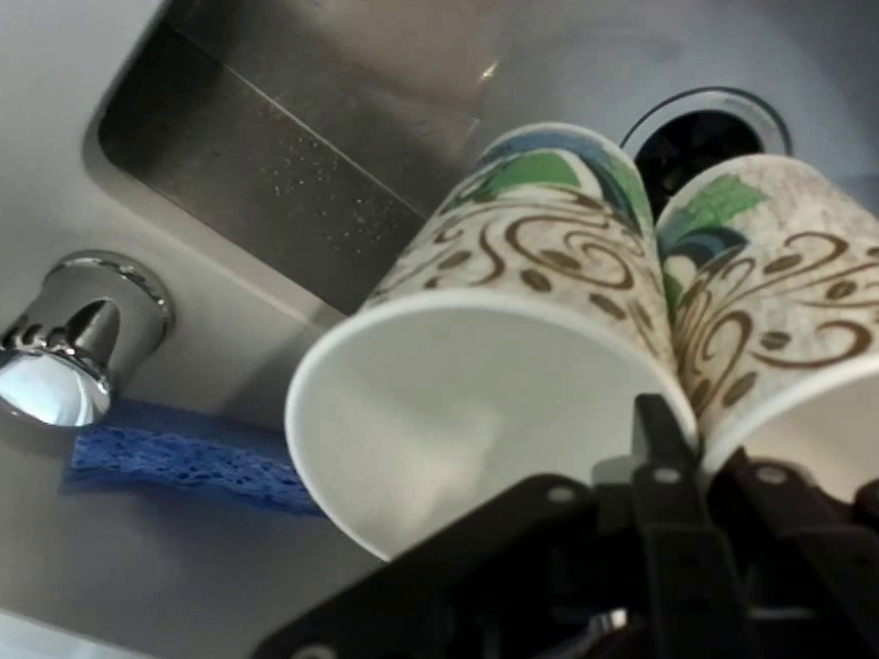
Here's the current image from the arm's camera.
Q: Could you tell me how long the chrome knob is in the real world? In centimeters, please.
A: approx. 6.8 cm
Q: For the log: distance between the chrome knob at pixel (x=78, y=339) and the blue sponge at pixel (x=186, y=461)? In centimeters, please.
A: approx. 5.8 cm
